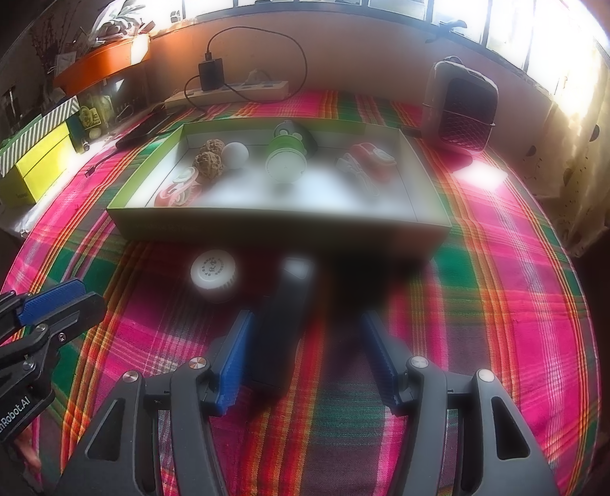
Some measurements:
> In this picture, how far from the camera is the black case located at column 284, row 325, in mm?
Roughly 101 mm
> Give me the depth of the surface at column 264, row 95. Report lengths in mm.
Roughly 365 mm
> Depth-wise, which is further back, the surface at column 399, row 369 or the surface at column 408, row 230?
The surface at column 408, row 230
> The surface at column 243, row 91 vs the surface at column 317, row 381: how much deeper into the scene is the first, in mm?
Roughly 253 mm
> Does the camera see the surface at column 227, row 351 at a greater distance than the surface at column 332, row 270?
Nope
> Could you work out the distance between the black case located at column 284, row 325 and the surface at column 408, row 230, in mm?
Roughly 89 mm
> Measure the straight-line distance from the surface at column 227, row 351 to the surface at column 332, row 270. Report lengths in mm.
Roughly 86 mm
